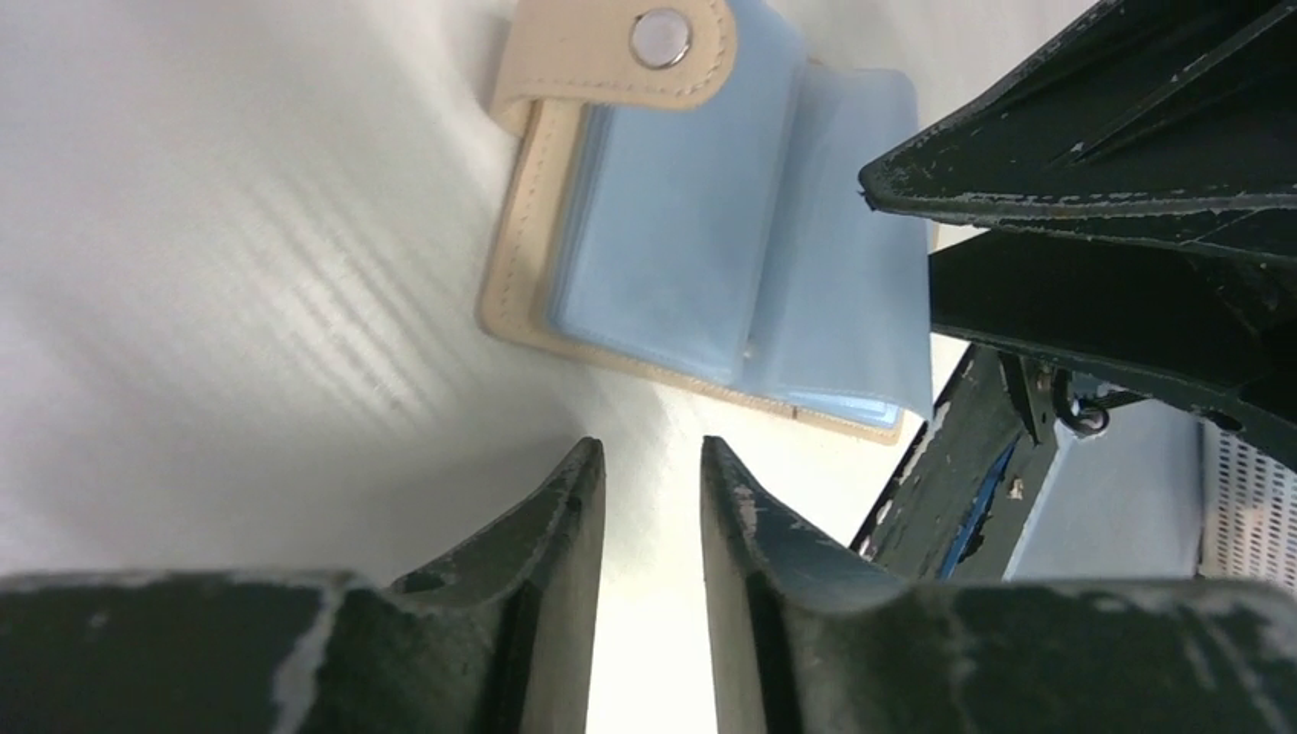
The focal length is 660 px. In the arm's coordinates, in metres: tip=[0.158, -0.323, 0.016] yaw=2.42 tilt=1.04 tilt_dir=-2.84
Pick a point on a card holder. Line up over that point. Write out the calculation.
Card holder: pixel (699, 268)
Where the gripper would land: (619, 445)
Offset right in the image ≈ 0.015 m
Offset up in the image ≈ 0.042 m
Image right, in the arm's axes = (cos(yaw), sin(yaw)) = (cos(2.42), sin(2.42)) = (-0.751, 0.661)
Image up, in the arm's axes = (-sin(yaw), cos(yaw)) = (-0.661, -0.751)
Move = offset right * image right + offset up * image up = 0.015 * (-0.751, 0.661) + 0.042 * (-0.661, -0.751) = (-0.039, -0.022) m
Target = tip + move = (0.158, -0.323) + (-0.039, -0.022) = (0.119, -0.345) m
Distance to move = sqrt((-0.039)^2 + (-0.022)^2) = 0.045 m
Already lined up (within 0.02 m)? 0.045 >= 0.02, so no
